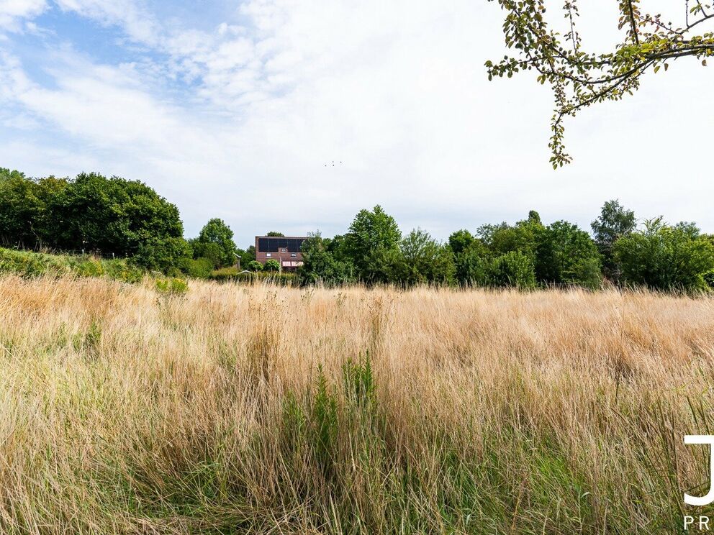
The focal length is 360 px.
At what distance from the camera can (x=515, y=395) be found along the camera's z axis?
235 centimetres

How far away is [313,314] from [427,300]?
327 centimetres

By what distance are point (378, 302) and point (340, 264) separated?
8.25 metres

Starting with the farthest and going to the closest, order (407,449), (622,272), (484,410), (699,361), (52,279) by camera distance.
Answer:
(622,272) > (52,279) > (699,361) > (484,410) > (407,449)

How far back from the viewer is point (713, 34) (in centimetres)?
197

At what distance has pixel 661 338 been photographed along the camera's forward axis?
12.8 ft

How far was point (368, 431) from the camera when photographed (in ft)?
5.61

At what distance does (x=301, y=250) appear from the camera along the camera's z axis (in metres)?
13.7

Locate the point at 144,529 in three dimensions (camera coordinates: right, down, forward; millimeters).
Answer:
(-840, 1036, 1414)

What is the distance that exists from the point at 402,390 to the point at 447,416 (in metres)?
0.30

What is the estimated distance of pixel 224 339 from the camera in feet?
12.4

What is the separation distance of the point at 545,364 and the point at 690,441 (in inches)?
66.1

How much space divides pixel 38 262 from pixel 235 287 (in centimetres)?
457

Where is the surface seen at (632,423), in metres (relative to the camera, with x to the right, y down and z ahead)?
(1.53, 0.87, 1.99)

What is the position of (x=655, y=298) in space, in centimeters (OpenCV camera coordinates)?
(646, 66, 776)

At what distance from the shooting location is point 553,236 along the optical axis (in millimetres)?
16344

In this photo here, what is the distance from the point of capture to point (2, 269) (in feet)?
23.6

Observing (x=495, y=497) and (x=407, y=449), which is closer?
(x=495, y=497)

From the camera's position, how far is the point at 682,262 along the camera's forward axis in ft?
34.4

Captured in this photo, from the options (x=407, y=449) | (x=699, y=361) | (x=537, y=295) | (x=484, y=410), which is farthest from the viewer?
(x=537, y=295)

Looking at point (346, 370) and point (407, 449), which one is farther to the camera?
point (346, 370)

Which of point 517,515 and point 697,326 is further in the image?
point 697,326

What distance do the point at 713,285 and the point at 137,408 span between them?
58.3 ft
